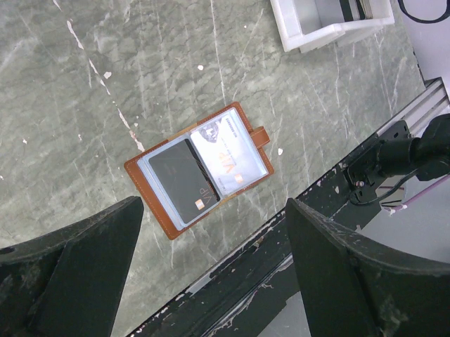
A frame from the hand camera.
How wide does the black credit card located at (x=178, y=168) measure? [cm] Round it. 5 cm.
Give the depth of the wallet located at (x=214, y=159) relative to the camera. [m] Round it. 0.34 m.
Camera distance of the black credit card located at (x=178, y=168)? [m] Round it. 0.31 m.
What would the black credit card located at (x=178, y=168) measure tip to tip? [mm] 84 mm.
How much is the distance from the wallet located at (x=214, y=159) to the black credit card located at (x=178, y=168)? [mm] 47 mm.
